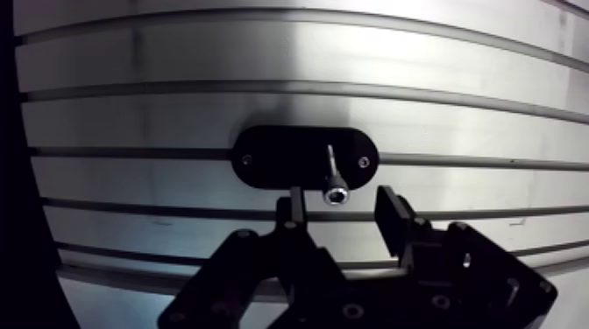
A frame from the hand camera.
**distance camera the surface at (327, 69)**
0.219 metres

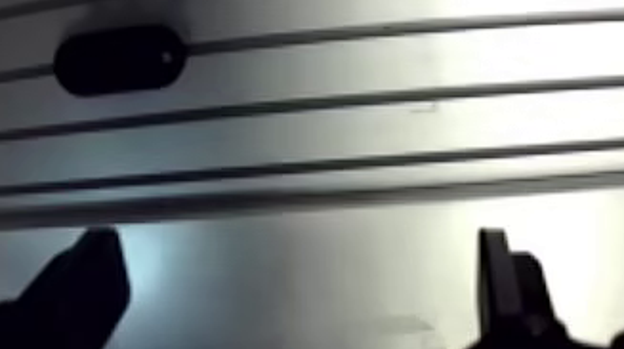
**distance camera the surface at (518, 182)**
0.529 metres

